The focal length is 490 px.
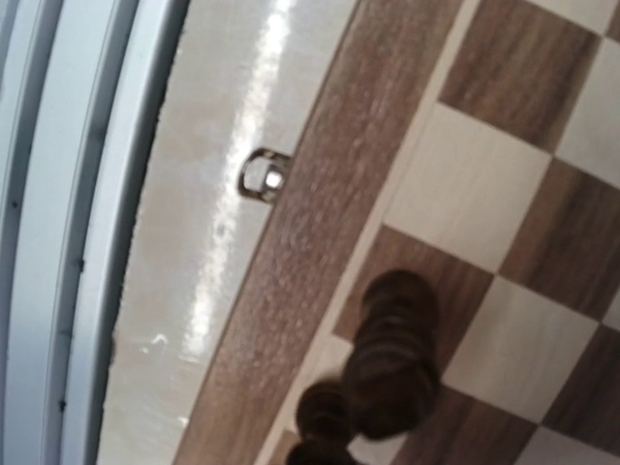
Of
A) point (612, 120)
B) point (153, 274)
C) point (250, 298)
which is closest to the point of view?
point (612, 120)

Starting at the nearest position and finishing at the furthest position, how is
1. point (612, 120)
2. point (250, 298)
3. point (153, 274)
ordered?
point (612, 120) < point (250, 298) < point (153, 274)

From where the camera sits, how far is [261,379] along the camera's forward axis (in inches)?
5.00

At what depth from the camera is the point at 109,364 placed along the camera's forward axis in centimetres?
16.6

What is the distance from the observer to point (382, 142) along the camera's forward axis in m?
0.11

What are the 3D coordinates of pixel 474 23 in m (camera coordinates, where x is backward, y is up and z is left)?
(-0.104, 0.047, -0.038)

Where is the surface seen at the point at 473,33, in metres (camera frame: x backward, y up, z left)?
(-0.104, 0.045, -0.038)

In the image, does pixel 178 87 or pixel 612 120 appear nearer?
pixel 612 120

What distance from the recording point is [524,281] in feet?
0.36

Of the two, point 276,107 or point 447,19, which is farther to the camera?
point 276,107

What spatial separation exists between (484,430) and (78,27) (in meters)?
0.17

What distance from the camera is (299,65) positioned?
0.14 metres

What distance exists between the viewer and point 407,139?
0.363ft

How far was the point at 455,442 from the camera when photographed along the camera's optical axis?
0.393ft

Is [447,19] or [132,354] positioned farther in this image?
[132,354]

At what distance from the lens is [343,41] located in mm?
110

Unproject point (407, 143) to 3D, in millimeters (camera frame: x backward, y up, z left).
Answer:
(-111, 20, -23)

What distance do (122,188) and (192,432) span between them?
0.256ft

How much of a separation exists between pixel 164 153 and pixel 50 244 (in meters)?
0.05

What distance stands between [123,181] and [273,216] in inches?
2.39

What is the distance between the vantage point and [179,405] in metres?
0.16

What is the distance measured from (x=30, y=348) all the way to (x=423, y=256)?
5.79 inches
